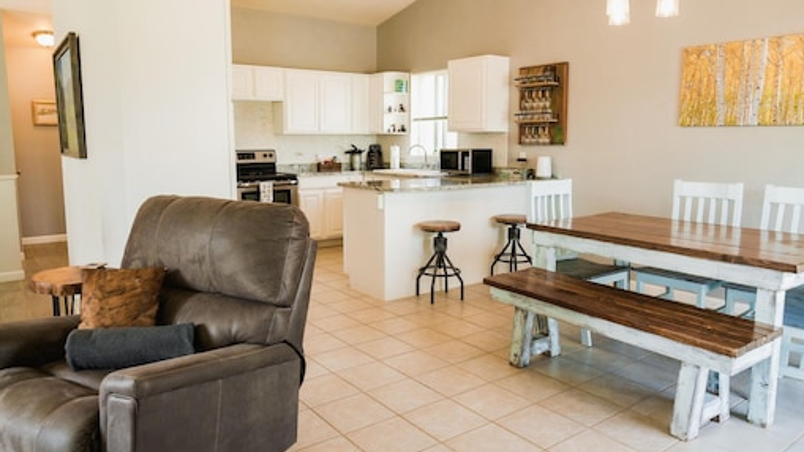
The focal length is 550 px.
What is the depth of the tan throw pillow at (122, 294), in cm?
230.5
